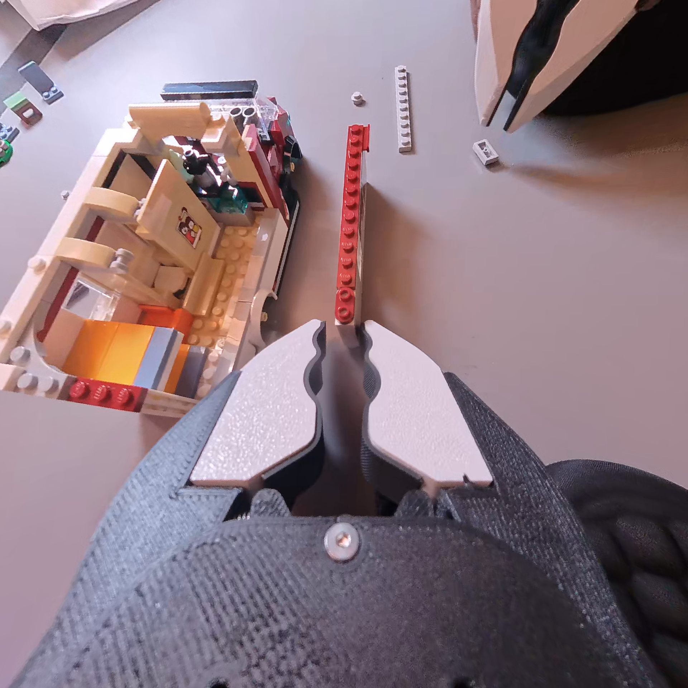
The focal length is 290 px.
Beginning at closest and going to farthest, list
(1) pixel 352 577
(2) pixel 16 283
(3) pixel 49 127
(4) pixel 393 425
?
1. (1) pixel 352 577
2. (4) pixel 393 425
3. (2) pixel 16 283
4. (3) pixel 49 127

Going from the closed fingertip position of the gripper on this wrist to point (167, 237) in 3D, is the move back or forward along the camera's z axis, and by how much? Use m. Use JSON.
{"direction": "back", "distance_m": 0.020}

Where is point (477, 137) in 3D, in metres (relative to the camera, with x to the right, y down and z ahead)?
(0.086, -0.133, 0.186)

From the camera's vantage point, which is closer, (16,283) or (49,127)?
(16,283)

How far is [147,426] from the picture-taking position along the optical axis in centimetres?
15.1

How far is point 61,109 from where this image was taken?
254 millimetres

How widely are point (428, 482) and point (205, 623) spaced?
4.5cm

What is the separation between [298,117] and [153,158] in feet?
0.406

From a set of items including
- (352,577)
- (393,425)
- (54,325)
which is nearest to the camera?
(352,577)

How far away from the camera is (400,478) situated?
67 millimetres

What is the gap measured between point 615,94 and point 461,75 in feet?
0.314

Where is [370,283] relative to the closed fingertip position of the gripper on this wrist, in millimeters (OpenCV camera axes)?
(15, -25, 18)

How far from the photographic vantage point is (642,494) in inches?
4.00

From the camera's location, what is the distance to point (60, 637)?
43 millimetres

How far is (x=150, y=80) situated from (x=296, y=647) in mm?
381

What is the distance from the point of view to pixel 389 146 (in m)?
0.194

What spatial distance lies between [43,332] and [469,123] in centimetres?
25.3

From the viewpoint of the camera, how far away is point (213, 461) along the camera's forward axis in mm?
67

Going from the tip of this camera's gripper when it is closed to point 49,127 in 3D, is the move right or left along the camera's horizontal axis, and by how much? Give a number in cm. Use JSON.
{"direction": "left", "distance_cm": 25.2}

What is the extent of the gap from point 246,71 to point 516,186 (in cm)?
23.6

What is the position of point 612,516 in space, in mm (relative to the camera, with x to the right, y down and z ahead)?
(93, 60, 100)

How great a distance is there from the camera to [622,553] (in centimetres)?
9.6

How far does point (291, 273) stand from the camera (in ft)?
0.560

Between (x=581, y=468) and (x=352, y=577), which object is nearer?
(x=352, y=577)

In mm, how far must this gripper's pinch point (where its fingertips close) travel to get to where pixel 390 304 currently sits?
31

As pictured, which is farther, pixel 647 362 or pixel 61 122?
pixel 61 122

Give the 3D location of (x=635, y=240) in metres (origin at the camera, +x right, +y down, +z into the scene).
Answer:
(0.152, -0.054, 0.150)
